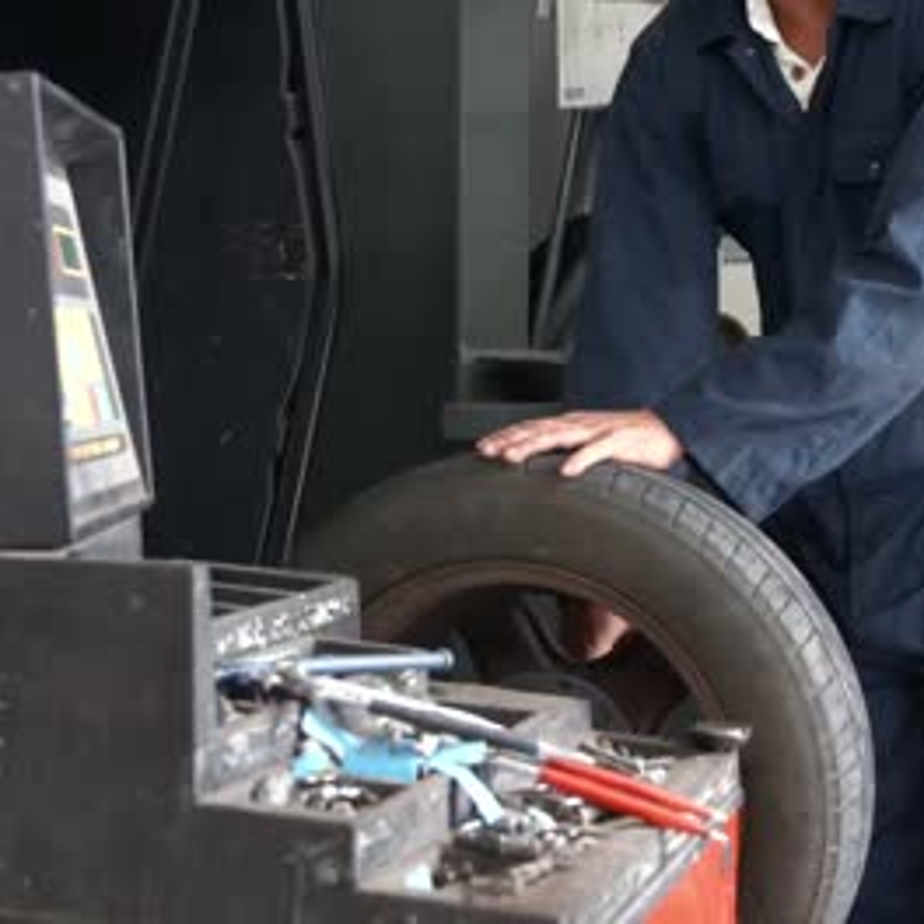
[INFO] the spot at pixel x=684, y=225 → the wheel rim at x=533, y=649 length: 0.57 m
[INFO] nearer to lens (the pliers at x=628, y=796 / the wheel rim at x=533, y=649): The pliers
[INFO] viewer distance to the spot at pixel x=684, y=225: 3.11 m
